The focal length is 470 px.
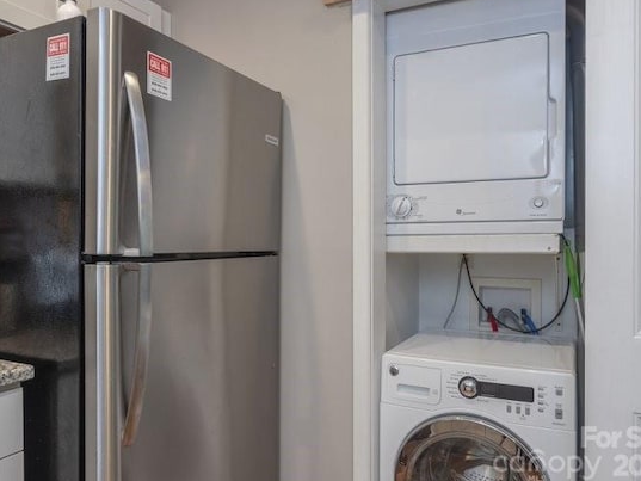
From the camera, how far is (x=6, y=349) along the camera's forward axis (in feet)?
4.13

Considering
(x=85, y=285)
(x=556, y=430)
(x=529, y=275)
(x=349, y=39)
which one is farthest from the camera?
(x=529, y=275)

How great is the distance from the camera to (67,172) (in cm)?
113

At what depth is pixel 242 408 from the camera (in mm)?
1533

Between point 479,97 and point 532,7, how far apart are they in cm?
31

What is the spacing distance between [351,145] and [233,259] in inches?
22.3

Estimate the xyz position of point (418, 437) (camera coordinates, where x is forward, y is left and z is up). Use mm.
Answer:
(1506, -312, -627)

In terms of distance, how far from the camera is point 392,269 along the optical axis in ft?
5.83

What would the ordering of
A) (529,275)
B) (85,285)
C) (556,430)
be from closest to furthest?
(85,285) → (556,430) → (529,275)

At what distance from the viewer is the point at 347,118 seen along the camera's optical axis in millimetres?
1643

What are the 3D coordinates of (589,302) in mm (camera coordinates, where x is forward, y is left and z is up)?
(1306, -742, -172)

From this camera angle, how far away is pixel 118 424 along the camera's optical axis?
1.10 metres

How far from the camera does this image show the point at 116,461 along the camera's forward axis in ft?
3.59

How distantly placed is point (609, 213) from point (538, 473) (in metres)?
0.76

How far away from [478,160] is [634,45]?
503 mm

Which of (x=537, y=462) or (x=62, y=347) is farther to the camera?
(x=537, y=462)

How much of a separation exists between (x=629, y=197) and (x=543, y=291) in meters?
0.74

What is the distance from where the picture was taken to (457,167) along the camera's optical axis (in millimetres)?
1584

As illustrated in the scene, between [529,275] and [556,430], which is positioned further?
[529,275]

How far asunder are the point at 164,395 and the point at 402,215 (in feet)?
3.15

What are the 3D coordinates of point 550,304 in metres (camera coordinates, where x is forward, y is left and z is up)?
(1.91, -0.93, -0.26)

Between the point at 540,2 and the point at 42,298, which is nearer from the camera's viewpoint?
the point at 42,298

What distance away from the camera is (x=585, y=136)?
1321mm
